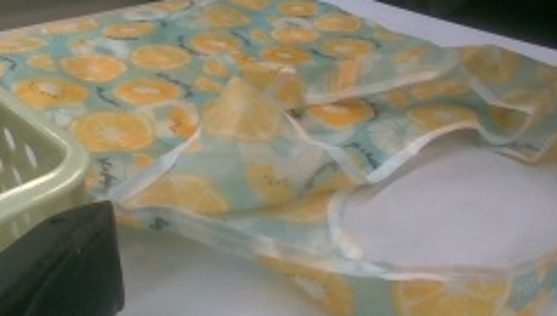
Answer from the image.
Prompt: Estimate how far from the lens point (x=255, y=156) is. (in millimeters) Roughly is fine. Answer in a sentence.
Response: I'd estimate 250 mm.

Prompt: Please give distance of point (x=272, y=52) from point (x=344, y=70). (in millimeters) Roughly is fine. Tell me briefly.
Response: approx 88 mm

Prompt: which is deeper point (x=272, y=52) or point (x=74, y=310)
Answer in a sentence.
Response: That's point (x=272, y=52).

Prompt: How far is point (x=30, y=83) from me, looking through this camera, in millimeters? Roughly is fine. Answer in a sentence.
Response: I'd say 347 mm.

Prompt: depth of point (x=344, y=70)
(in millimeters) Roughly is fine. Tell me briefly.
Response: 374 mm, roughly.

Prompt: Could you estimate how far point (x=344, y=132) is from the camera, in millimeters? Roughly is fine. Tell me briefly.
Response: Roughly 321 mm.

Prompt: How far off is point (x=199, y=94) from whoever took this picture, in millimeters? Roughly is fine. Tell me briefly.
Response: Approximately 357 mm.

